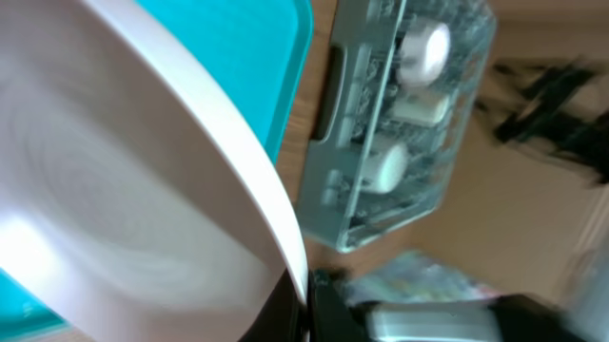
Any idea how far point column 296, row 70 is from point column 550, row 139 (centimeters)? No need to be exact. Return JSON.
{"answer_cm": 37}
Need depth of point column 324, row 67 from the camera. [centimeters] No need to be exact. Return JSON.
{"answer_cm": 49}
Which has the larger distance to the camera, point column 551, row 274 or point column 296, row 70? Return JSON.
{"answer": "point column 551, row 274"}
